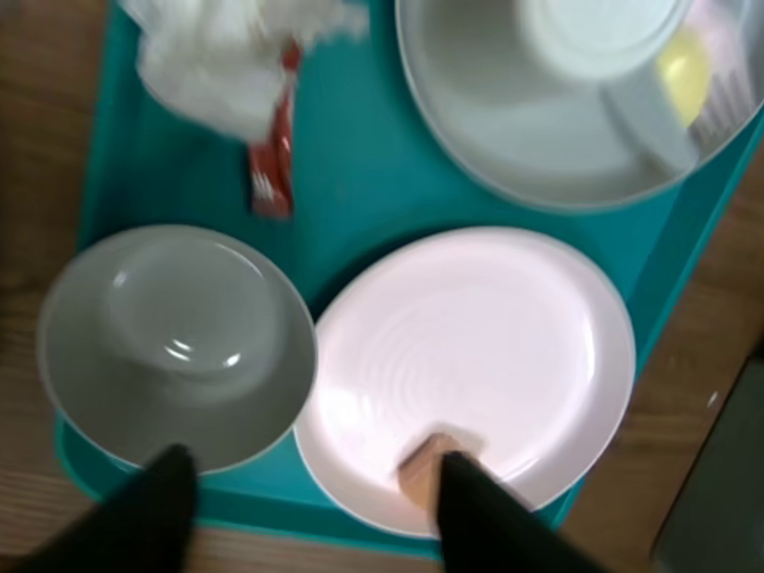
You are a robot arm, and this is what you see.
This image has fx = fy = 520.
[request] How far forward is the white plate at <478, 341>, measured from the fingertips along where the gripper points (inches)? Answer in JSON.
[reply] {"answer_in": 6.8}
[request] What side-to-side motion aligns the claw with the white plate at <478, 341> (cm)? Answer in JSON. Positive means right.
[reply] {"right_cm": 8.9}
